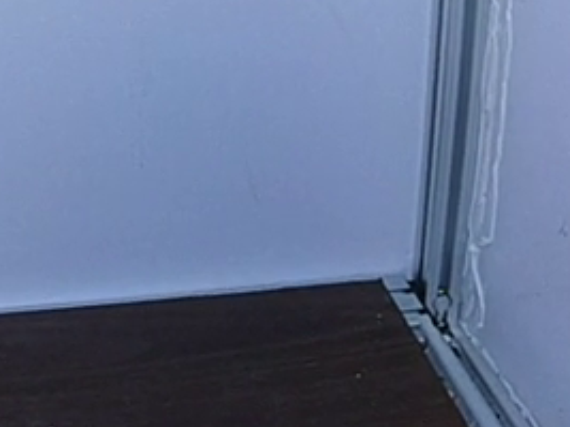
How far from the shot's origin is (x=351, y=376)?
0.410 meters

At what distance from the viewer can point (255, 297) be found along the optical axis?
495mm

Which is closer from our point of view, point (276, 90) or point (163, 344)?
point (163, 344)

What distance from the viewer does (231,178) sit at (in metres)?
0.496

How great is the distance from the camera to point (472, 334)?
505 mm

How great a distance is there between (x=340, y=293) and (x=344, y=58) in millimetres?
162

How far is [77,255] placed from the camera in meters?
0.497

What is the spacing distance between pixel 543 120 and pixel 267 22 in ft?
0.606

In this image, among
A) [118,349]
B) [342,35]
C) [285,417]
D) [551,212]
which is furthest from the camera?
[342,35]

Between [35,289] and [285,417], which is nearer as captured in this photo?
[285,417]

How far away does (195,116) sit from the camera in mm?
475

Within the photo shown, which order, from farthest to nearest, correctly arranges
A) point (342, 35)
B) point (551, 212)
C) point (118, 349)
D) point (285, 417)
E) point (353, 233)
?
point (353, 233) → point (342, 35) → point (118, 349) → point (551, 212) → point (285, 417)

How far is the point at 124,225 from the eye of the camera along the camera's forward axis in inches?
19.52

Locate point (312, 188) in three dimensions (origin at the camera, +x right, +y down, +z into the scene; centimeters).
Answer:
(1.9, -1.7, 50.8)

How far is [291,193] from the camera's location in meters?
0.508

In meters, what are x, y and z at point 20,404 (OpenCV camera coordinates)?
(-0.152, 0.106, 0.384)

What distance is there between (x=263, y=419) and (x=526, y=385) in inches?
7.15

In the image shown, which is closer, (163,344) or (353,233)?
(163,344)

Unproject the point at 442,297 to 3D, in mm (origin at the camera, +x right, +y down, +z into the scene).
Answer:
(116, 62, 522)

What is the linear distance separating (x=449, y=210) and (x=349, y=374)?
0.520 ft

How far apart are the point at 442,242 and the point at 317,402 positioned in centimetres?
18.2

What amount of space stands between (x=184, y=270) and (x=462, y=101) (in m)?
0.228

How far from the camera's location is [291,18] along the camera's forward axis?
0.462 metres
